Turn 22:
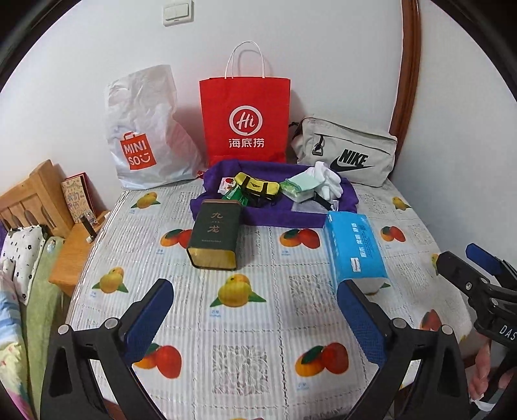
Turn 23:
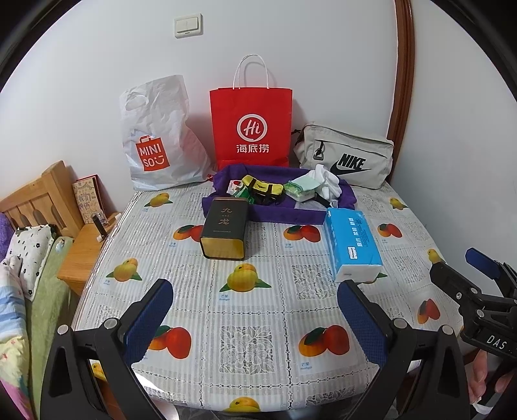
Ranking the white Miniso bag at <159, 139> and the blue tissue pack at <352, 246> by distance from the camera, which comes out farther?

the white Miniso bag

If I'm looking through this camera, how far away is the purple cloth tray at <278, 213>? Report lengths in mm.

approx. 441 millimetres

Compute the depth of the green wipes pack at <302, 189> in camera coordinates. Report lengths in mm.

approx. 463 millimetres

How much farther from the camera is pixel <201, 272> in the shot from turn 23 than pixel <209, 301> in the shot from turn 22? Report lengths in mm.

58 millimetres

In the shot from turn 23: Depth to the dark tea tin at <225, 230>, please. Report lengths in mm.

approx. 347 millimetres

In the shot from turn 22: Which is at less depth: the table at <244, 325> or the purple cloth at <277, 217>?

the table

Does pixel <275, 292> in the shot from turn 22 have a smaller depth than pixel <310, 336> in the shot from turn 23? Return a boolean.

false

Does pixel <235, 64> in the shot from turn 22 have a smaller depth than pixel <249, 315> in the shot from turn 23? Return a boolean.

false

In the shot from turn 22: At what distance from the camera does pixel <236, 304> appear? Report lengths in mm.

approx. 294 millimetres

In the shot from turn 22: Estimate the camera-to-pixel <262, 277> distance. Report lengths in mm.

approx. 333 millimetres

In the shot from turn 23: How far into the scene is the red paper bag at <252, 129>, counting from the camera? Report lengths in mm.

approx. 518 millimetres

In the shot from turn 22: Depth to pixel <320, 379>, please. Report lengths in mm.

approx. 205 millimetres

